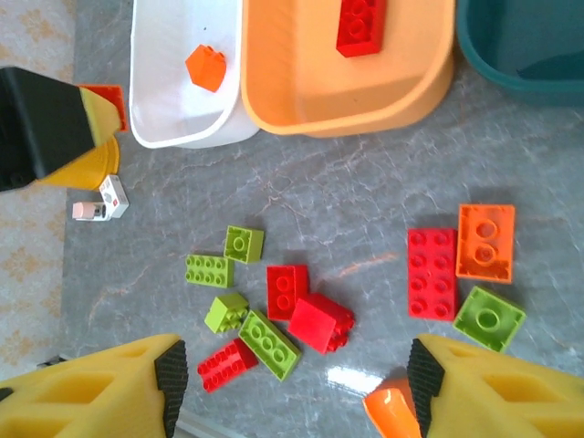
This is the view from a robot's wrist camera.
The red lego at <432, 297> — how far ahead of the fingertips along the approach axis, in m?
Around 0.129 meters to go.
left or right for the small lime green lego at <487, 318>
It's right for the small lime green lego at <487, 318>.
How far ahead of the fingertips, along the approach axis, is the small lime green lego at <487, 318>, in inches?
4.2 inches more.
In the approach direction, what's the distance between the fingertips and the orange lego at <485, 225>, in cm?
Approx. 13.5 centimeters.
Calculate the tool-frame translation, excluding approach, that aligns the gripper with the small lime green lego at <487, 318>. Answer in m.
The in-plane displacement from the gripper axis to the small lime green lego at <487, 318> amounts to 0.123 meters to the right and 0.086 meters down.
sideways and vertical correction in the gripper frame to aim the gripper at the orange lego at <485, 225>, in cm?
The in-plane displacement from the gripper axis to the orange lego at <485, 225> amounts to 12.3 centimeters to the right and 3.4 centimeters down.
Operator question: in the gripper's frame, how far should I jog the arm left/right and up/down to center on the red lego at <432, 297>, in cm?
The sideways and vertical offset from the gripper's axis to the red lego at <432, 297> is 9.5 centimeters to the right and 8.6 centimeters down.
